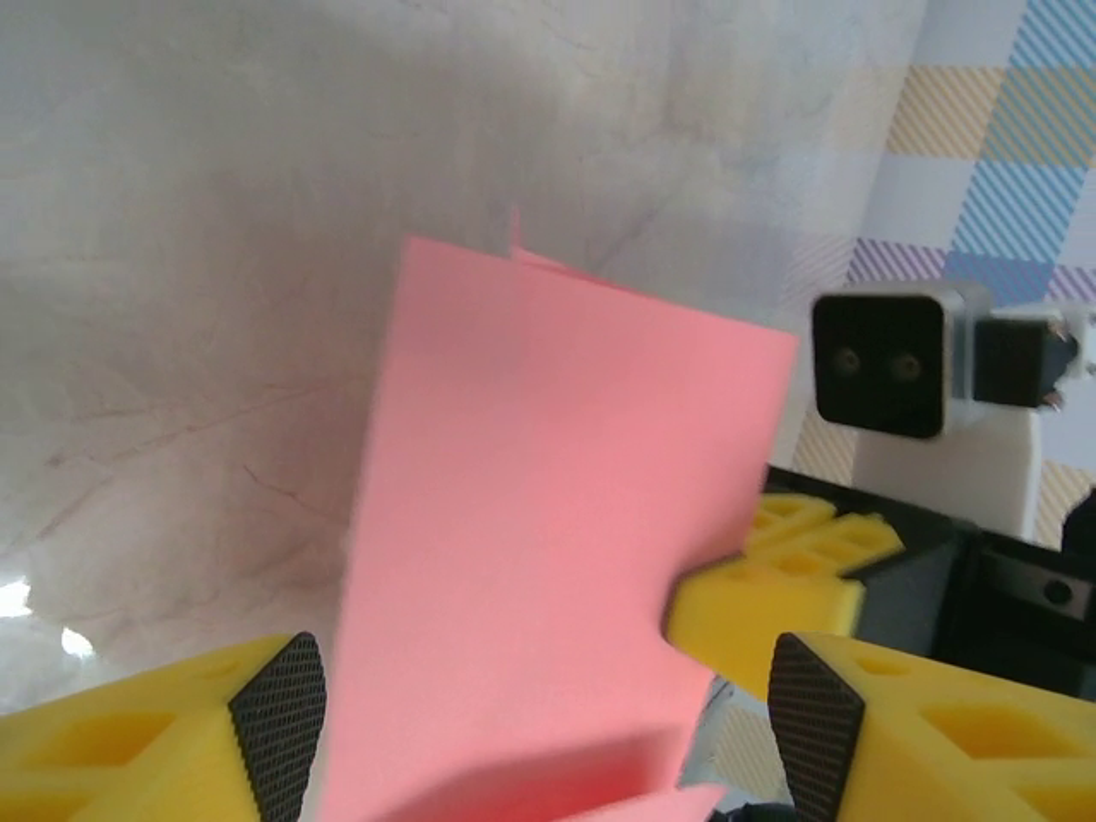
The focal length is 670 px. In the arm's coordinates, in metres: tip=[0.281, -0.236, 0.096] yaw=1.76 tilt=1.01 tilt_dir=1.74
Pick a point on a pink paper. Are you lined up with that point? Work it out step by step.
Pink paper: at (572, 428)
Where the gripper would land if it went straight down: (199, 497)
Offset right in the picture ≈ 0.039 m
Offset up in the picture ≈ 0.015 m
Picture right, in the arm's axes = (cos(yaw), sin(yaw)) = (cos(1.76), sin(1.76)) = (-0.188, 0.982)
Picture up, in the arm's axes = (-sin(yaw), cos(yaw)) = (-0.982, -0.188)
Move = offset right × picture right + offset up × picture up = 0.039 × (-0.188, 0.982) + 0.015 × (-0.982, -0.188) = (-0.022, 0.035) m
Goal = tip + move = (0.281, -0.236) + (-0.022, 0.035) = (0.259, -0.201) m
Length of the move = √((-0.022)² + 0.035²) = 0.041 m
Lined up (within 0.02 m)? 0.041 ≥ 0.02, so no
